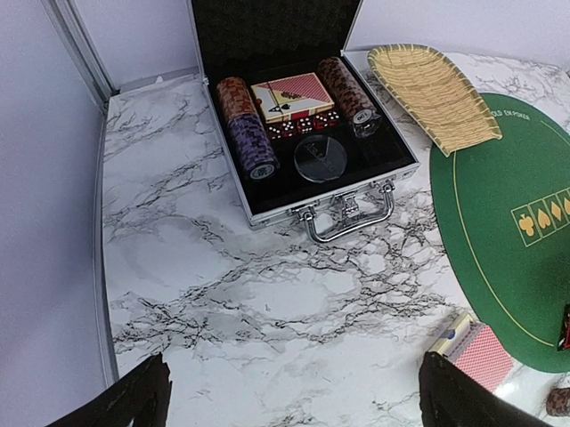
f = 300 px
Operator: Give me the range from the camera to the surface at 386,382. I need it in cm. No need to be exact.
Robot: 26 cm
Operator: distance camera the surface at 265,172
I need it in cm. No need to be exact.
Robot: 31 cm
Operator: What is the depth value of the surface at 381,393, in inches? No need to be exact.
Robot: 10 in
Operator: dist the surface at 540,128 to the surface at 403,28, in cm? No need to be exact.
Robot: 32 cm
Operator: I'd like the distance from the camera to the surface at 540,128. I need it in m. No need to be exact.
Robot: 0.42 m
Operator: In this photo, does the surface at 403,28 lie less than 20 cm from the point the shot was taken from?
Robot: no
